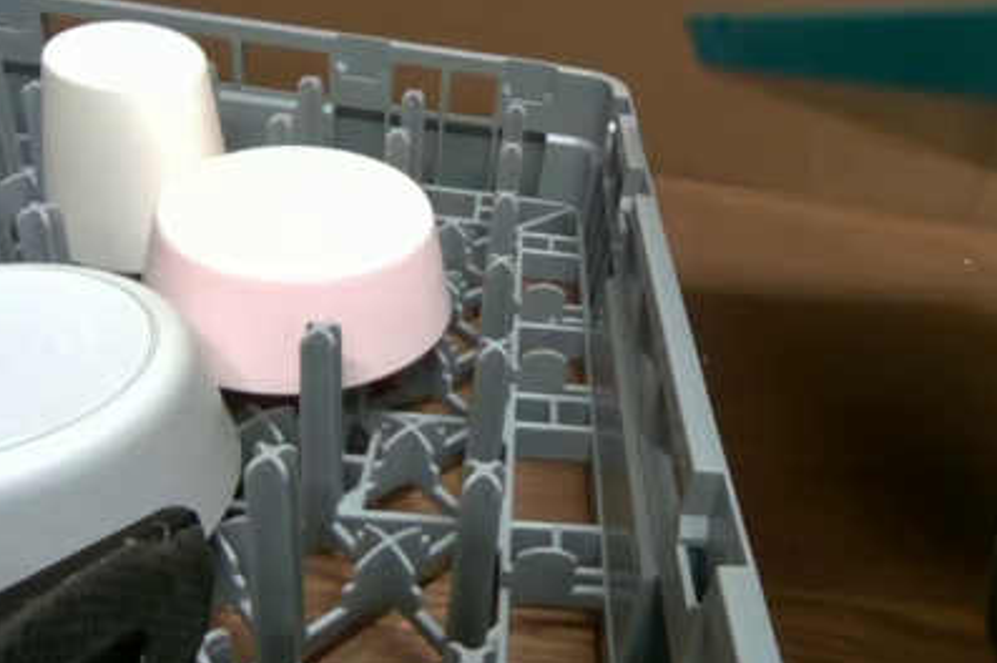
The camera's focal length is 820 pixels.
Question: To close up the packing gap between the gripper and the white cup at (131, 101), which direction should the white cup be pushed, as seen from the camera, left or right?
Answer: Right

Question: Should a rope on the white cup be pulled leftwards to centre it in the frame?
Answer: No

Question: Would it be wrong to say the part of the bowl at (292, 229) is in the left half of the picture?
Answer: No

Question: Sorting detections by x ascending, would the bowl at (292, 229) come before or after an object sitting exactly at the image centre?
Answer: Before

